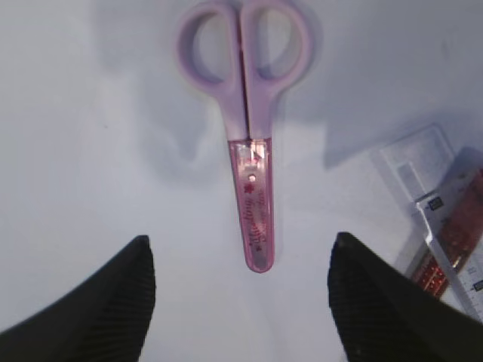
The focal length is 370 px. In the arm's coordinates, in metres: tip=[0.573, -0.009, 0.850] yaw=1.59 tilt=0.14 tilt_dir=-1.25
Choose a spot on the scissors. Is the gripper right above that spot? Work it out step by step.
Scissors: pixel (247, 121)
Going straight down, the gripper lands at: (251, 176)
Gap right in the image ≈ -0.004 m
Gap up in the image ≈ 0.024 m
Image right, in the arm's axes = (cos(yaw), sin(yaw)) = (cos(1.59), sin(1.59)) = (-0.019, 1.000)
Image up, in the arm's axes = (-sin(yaw), cos(yaw)) = (-1.000, -0.019)
Move = gap right × image right + gap up × image up = -0.004 × (-0.019, 1.000) + 0.024 × (-1.000, -0.019) = (-0.024, -0.004) m
Goal = tip + move = (0.573, -0.009) + (-0.024, -0.004) = (0.549, -0.013) m
Length of the move = √((-0.024)² + (-0.004)²) = 0.024 m
Lined up (within 0.02 m)? 0.024 ≥ 0.02, so no
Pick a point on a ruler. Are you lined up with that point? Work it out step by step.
Ruler: pixel (438, 207)
Going straight down, the gripper lands at: (251, 176)
Gap right in the image ≈ 0.074 m
Gap up in the image ≈ -0.002 m
Image right, in the arm's axes = (cos(yaw), sin(yaw)) = (cos(1.59), sin(1.59)) = (-0.019, 1.000)
Image up, in the arm's axes = (-sin(yaw), cos(yaw)) = (-1.000, -0.019)
Move = gap right × image right + gap up × image up = 0.074 × (-0.019, 1.000) + (-0.002) × (-1.000, -0.019) = (0.001, 0.074) m
Goal = tip + move = (0.573, -0.009) + (0.001, 0.074) = (0.574, 0.065) m
Length of the move = √(0.001² + 0.074²) = 0.074 m
Lined up (within 0.02 m)? 0.074 ≥ 0.02, so no
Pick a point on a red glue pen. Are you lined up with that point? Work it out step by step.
Red glue pen: pixel (433, 277)
Going straight down, the gripper lands at: (251, 176)
Gap right in the image ≈ 0.082 m
Gap up in the image ≈ -0.041 m
Image right, in the arm's axes = (cos(yaw), sin(yaw)) = (cos(1.59), sin(1.59)) = (-0.019, 1.000)
Image up, in the arm's axes = (-sin(yaw), cos(yaw)) = (-1.000, -0.019)
Move = gap right × image right + gap up × image up = 0.082 × (-0.019, 1.000) + (-0.041) × (-1.000, -0.019) = (0.039, 0.083) m
Goal = tip + move = (0.573, -0.009) + (0.039, 0.083) = (0.612, 0.074) m
Length of the move = √(0.039² + 0.083²) = 0.092 m
Lined up (within 0.02 m)? 0.092 ≥ 0.02, so no
